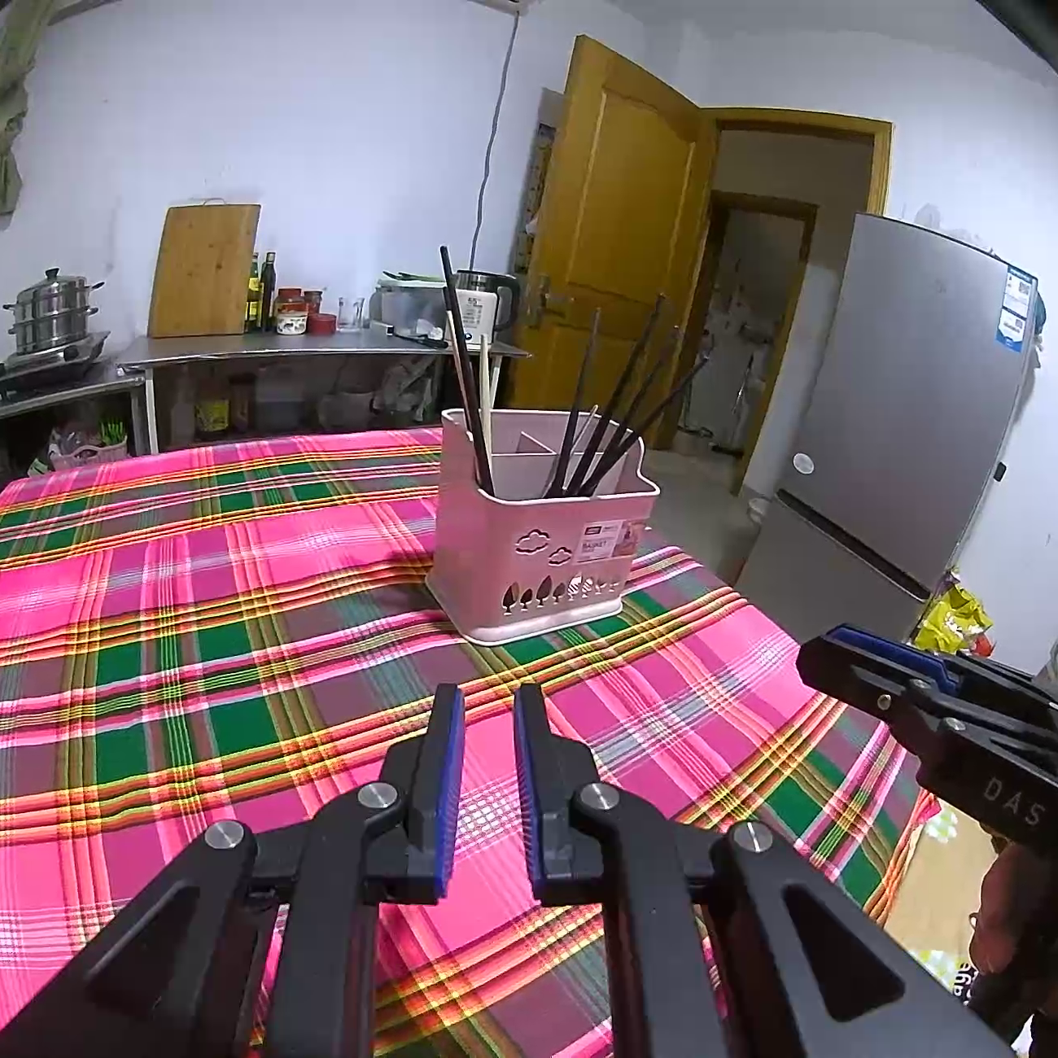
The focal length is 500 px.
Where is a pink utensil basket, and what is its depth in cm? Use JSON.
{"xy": [520, 567], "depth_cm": 33.3}
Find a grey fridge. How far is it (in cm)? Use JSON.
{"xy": [904, 479], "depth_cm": 80.9}
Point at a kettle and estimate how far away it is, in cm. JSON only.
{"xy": [479, 288], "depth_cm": 129.8}
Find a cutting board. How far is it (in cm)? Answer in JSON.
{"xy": [207, 244], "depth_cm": 110.8}
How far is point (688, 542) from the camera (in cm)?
224.6
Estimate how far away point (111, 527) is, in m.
0.38
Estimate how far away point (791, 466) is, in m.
1.07
